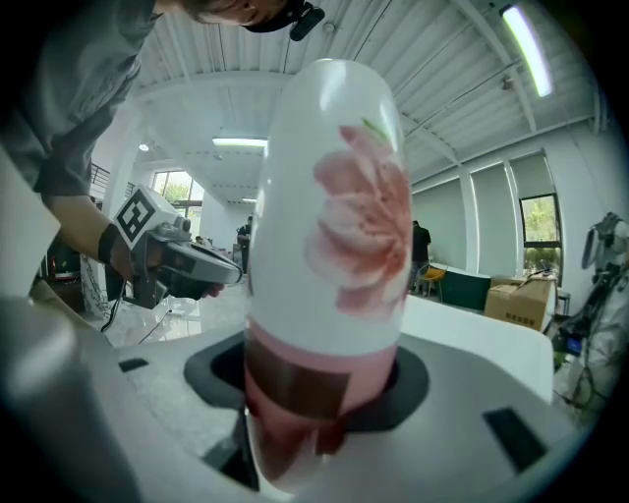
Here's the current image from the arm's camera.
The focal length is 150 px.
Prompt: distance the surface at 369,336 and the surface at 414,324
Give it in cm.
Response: 58.7 centimetres

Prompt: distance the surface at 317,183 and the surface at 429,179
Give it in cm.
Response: 421.4 centimetres

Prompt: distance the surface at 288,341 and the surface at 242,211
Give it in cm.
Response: 672.5 centimetres

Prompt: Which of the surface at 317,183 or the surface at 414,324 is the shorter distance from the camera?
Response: the surface at 317,183

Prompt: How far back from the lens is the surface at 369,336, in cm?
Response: 8.6 centimetres

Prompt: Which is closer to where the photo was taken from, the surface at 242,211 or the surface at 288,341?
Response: the surface at 288,341

